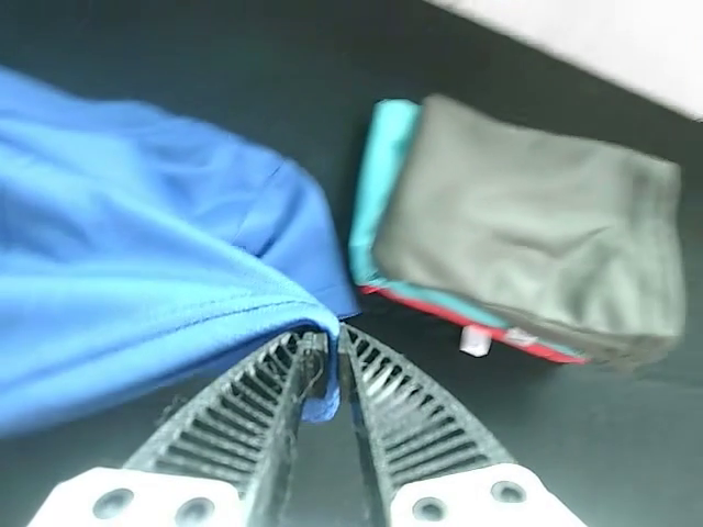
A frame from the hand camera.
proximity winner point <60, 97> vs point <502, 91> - Point <60, 97>
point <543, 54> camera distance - 0.484 m
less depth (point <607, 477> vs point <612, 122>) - Point <607, 477>
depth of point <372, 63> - 0.403 m
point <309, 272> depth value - 0.271 m
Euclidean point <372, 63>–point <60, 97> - 0.227 m
